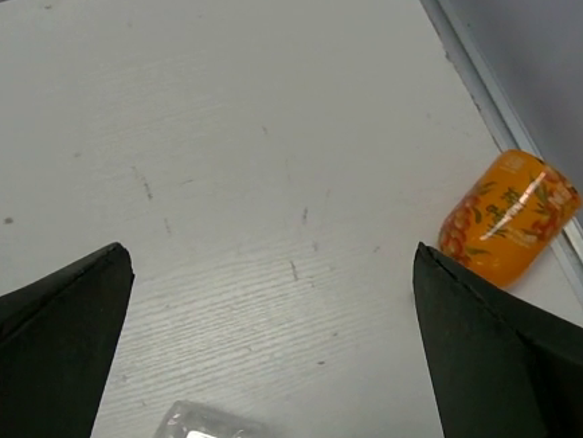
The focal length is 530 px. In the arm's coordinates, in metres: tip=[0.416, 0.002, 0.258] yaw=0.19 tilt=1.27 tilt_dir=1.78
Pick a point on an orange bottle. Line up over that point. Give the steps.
Orange bottle: pixel (517, 206)
Where the gripper would land: (300, 351)
Error right in the picture ≈ 0.141 m
Error up in the picture ≈ 0.083 m
Picture right, in the arm's axes = (cos(yaw), sin(yaw)) = (cos(0.19), sin(0.19)) = (0.982, 0.189)
Picture up, in the arm's axes = (-sin(yaw), cos(yaw)) = (-0.189, 0.982)
Move = error right * picture right + error up * picture up = 0.141 * (0.982, 0.189) + 0.083 * (-0.189, 0.982) = (0.123, 0.108) m
New position = tip + move = (0.416, 0.002) + (0.123, 0.108) = (0.539, 0.110) m
Distance to move = sqrt(0.123^2 + 0.108^2) = 0.164 m
Lined up already (within 0.02 m)? 0.164 >= 0.02, so no
